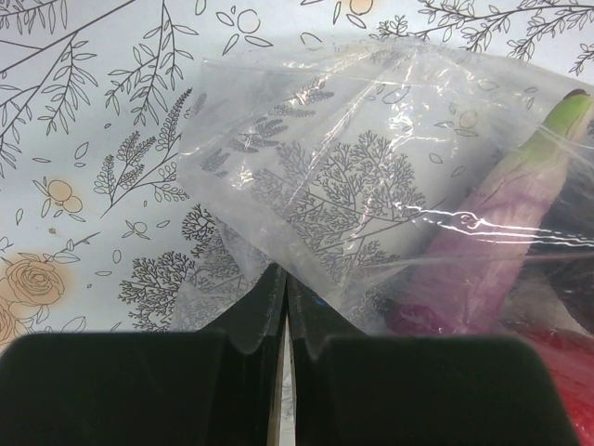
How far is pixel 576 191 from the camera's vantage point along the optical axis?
159mm

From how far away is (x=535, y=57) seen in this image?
138mm

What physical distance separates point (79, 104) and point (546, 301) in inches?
8.70

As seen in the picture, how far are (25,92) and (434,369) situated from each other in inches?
6.75

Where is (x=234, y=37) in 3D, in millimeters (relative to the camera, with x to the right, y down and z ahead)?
(-20, -70, 134)

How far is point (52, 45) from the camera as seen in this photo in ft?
0.440

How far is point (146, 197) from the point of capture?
159mm

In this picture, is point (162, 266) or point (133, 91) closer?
point (133, 91)

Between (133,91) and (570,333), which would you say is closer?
(133,91)

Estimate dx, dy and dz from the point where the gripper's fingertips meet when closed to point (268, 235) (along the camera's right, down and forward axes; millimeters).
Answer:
(-8, -14, 15)

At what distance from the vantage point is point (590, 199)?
16.0cm

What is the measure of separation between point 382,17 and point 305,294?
10.4 cm

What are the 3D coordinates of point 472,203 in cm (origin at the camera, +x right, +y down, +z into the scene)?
(8.0, -1.0, 15.8)

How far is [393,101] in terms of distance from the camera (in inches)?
5.67

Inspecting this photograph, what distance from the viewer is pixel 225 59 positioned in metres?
0.137

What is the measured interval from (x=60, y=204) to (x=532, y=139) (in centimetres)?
20.5

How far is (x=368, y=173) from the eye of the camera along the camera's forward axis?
0.155 metres

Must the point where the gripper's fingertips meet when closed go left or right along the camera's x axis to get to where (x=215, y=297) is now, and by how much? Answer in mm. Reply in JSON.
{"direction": "left", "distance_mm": 35}

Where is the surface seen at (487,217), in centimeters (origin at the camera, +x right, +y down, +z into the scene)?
(8.7, -0.4, 15.8)

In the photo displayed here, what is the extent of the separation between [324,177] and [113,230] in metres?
0.098

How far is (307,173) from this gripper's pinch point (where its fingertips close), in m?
0.042

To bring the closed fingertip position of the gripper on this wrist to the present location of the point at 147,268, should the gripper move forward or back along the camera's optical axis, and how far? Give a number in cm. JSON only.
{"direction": "forward", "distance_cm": 2.3}

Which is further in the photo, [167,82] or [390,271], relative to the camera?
[390,271]

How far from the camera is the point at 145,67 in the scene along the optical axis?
0.451 ft

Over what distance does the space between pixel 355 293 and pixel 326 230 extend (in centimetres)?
3.3
